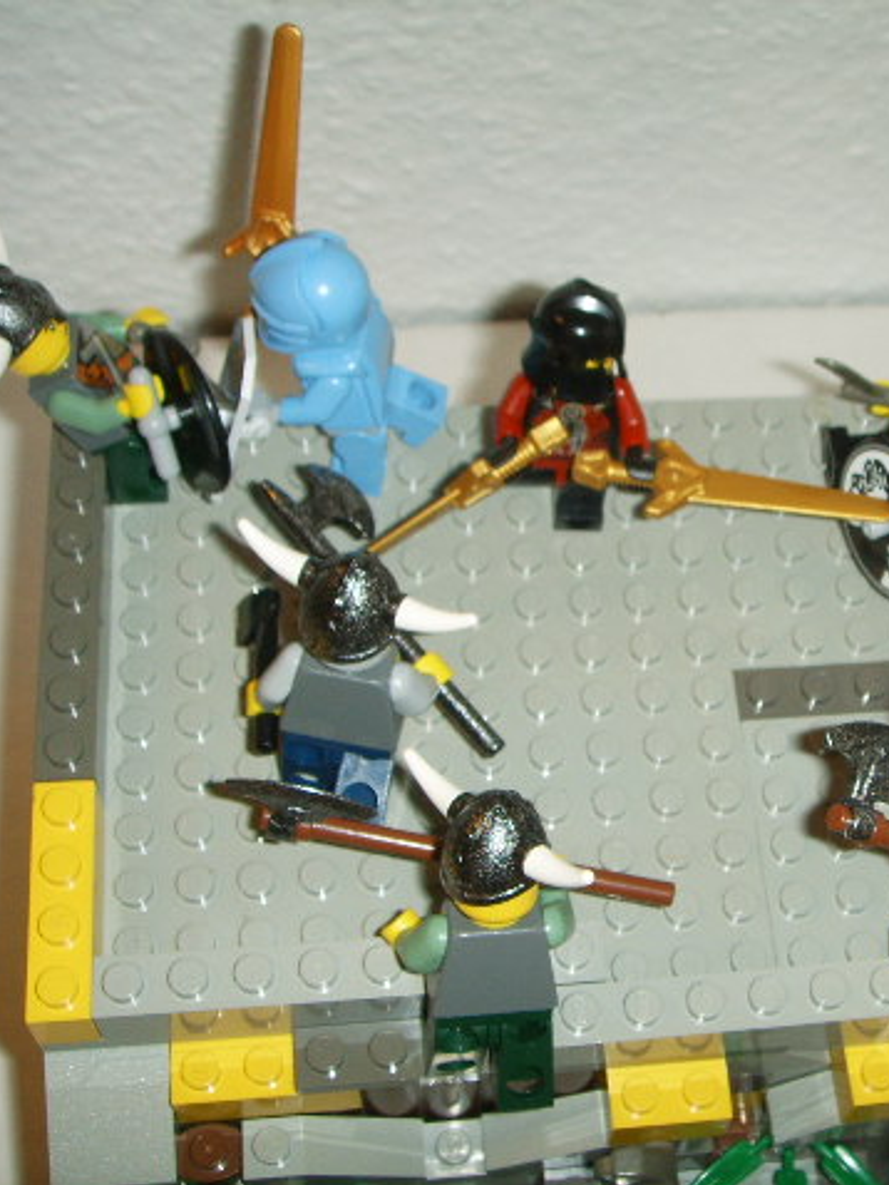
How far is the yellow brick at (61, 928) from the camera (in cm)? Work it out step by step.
Opposite edges: (64, 779), (58, 1043)
True size ~ 3.3 cm
Size in pixels = sqrt((64 - 58)**2 + (1043 - 779)**2) = 264 px
Focal length ~ 1790 px
Distance = focal length * true size / size in pixels = 1790 * 3.3 / 264 = 22.4 cm
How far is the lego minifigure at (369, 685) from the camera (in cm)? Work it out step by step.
Opposite edges: (363, 549), (363, 818)
True size ~ 3.5 cm
Size in pixels = 818 - 549 = 269 px
Distance = focal length * true size / size in pixels = 1790 * 3.5 / 269 = 23.3 cm
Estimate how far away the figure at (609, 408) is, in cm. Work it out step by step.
Opposite edges: (571, 279), (571, 530)
True size ~ 3.6 cm
Size in pixels = 530 - 279 = 251 px
Distance = focal length * true size / size in pixels = 1790 * 3.6 / 251 = 25.7 cm
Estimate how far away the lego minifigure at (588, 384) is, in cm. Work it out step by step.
Opposite edges: (571, 279), (571, 530)
True size ~ 3.6 cm
Size in pixels = 530 - 279 = 251 px
Distance = focal length * true size / size in pixels = 1790 * 3.6 / 251 = 25.7 cm
